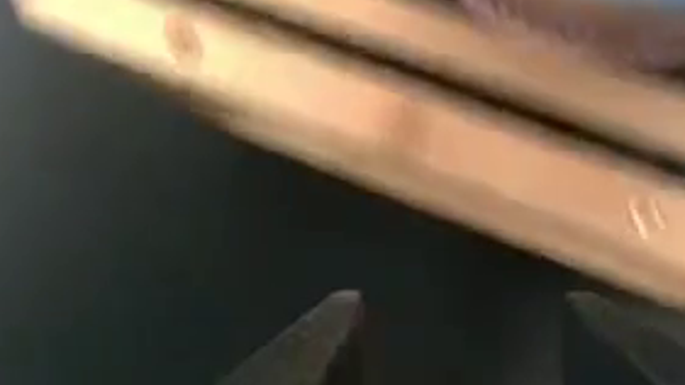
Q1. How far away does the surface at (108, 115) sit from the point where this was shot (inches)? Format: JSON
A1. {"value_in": 16.7}

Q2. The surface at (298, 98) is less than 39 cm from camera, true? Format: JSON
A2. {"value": true}

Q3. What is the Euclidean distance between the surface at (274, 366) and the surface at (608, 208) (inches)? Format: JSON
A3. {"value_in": 5.9}

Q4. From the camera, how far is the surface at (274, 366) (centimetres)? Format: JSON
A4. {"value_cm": 8.1}

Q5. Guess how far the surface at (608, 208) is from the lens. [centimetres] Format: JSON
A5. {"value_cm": 20.8}

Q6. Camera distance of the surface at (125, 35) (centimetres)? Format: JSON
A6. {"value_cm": 24.2}

